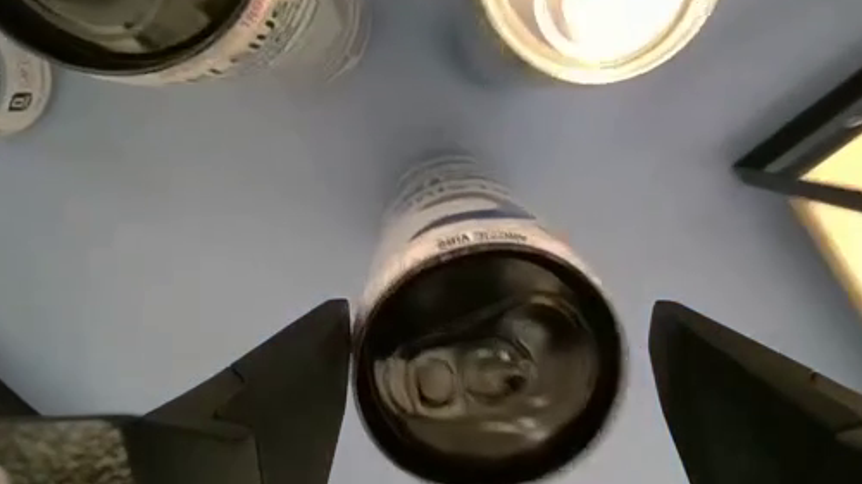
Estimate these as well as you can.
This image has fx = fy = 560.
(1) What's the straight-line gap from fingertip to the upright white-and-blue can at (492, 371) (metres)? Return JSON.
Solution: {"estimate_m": 0.009}
